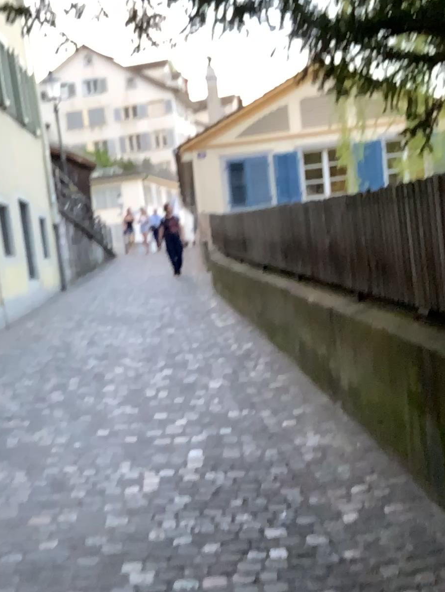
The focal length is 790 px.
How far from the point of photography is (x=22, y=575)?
3.15 meters

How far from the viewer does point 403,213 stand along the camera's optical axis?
12.4ft

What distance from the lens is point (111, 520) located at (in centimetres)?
370

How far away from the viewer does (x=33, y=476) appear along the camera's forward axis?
4402 mm

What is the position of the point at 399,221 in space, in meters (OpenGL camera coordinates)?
(0.85, 0.36, -3.85)

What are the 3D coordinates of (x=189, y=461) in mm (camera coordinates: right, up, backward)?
(-192, -949, -4485)

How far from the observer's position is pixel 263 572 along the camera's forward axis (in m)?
3.08

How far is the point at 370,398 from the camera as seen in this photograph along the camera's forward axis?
4399 millimetres

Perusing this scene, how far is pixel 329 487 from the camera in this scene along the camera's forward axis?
3.94 m

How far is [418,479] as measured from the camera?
3675 millimetres

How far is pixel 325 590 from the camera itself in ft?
9.48
